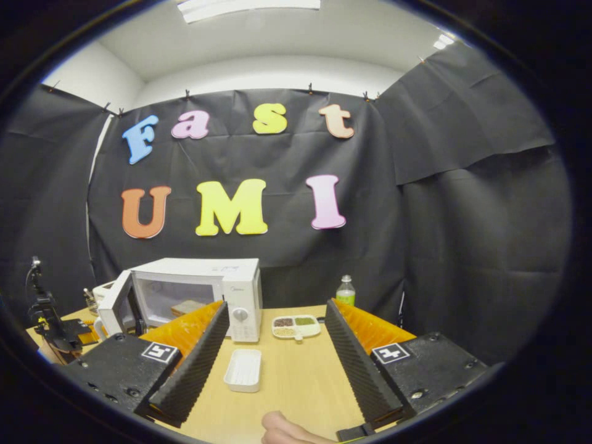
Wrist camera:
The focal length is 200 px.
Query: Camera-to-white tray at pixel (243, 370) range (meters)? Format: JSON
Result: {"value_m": 0.299}
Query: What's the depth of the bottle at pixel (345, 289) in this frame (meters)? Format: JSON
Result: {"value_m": 0.565}
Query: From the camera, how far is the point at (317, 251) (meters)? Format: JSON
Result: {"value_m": 0.915}
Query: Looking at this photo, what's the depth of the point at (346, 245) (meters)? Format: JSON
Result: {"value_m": 0.929}
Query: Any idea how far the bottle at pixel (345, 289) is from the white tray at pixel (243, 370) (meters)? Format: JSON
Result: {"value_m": 0.394}
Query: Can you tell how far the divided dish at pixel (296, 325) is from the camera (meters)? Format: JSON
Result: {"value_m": 0.576}
